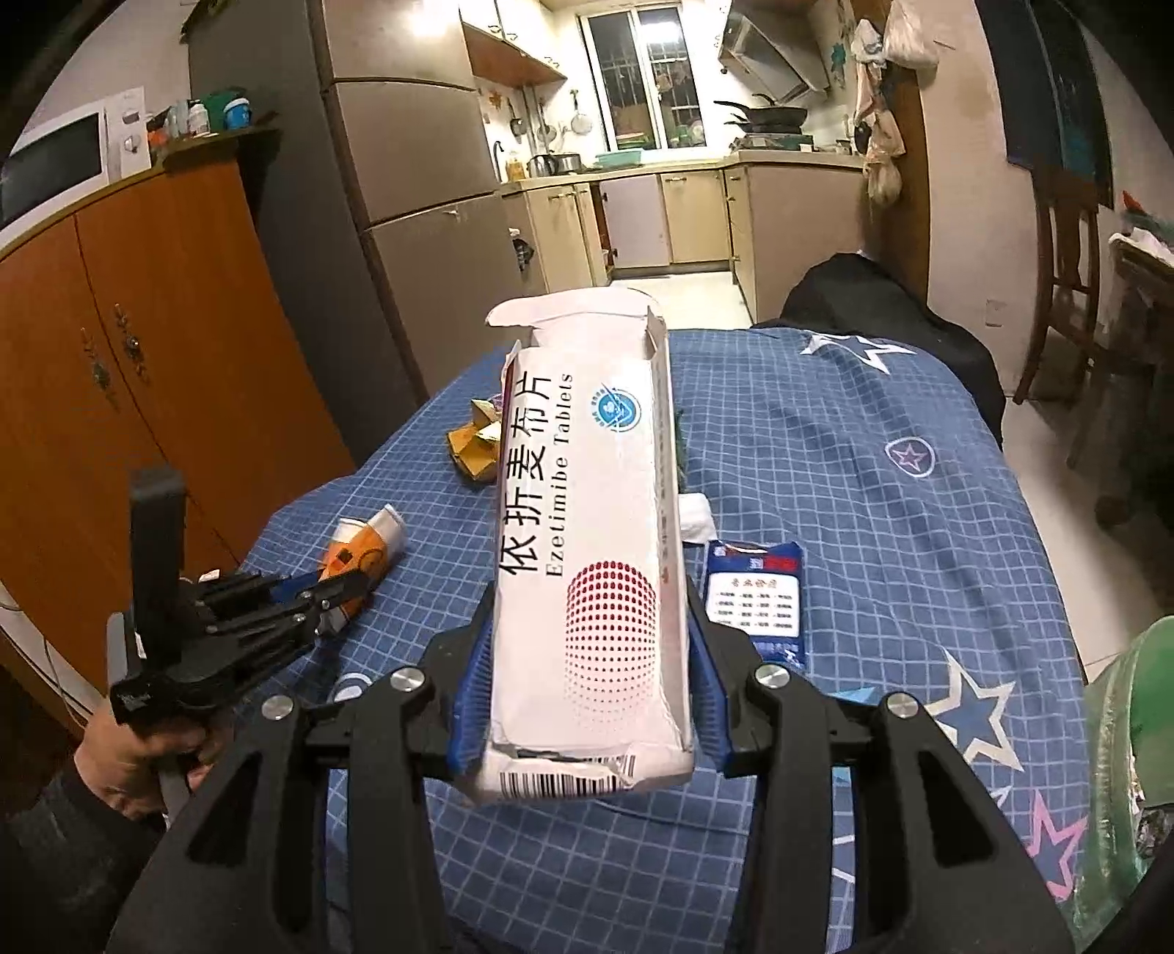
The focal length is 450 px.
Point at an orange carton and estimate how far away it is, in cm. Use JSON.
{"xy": [367, 544], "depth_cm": 26.8}
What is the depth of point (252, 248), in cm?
63.6
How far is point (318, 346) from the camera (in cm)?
87.9
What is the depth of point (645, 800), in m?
0.151
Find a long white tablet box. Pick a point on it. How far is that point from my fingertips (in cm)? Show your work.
Where the fingertips would meet: at (595, 609), depth ≈ 12.9 cm
Long white tablet box: at (595, 529), depth ≈ 9.0 cm
Ahead = object depth - fingertip depth = 9.0 - 12.9 = -3.9 cm
Right of the fingertips ≈ 0.0 cm
Down from the fingertips ≈ -2.8 cm
Distance = √(ahead² + right² + down²) = √((-3.9)² + 0.0² + (-2.8)²) = 4.8 cm
